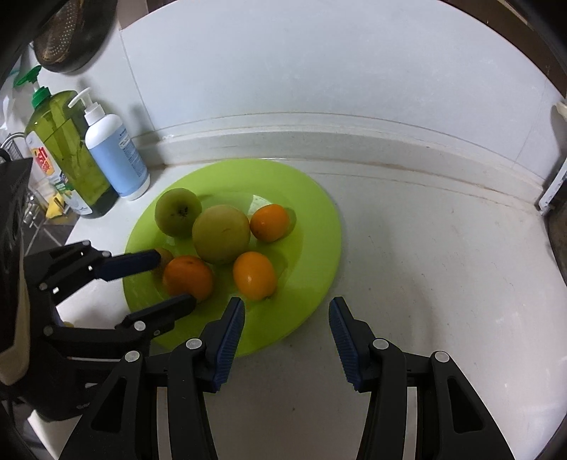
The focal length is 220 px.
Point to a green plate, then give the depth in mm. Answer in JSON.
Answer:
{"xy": [319, 226], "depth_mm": 192}

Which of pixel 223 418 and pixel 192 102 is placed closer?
pixel 223 418

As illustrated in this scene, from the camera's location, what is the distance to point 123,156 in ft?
0.69

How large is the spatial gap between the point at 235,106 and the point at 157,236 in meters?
0.18

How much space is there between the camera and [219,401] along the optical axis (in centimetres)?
13.1

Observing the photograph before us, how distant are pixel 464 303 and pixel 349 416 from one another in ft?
0.49

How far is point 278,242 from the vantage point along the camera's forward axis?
19.9cm

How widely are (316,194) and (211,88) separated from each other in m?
0.19

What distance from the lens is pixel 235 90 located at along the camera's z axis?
8.35 inches

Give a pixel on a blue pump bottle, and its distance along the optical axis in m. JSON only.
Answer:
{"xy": [115, 156], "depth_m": 0.201}

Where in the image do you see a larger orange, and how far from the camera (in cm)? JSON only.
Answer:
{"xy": [188, 278], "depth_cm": 15.2}

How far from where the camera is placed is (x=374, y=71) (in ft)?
0.56

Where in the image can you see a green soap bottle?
(67,152)

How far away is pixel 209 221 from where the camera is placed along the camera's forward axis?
0.16 metres

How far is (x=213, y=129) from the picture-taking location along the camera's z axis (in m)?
0.26

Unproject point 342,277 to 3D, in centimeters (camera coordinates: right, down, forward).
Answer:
(4.9, 2.9, 18.4)

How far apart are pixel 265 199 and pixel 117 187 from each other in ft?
0.73

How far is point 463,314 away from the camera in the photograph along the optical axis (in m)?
0.15

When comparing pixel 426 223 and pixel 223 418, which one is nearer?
pixel 223 418

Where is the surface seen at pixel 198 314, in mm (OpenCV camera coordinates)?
(-73, 59, 163)

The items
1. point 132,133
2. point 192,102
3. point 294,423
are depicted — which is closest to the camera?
point 294,423
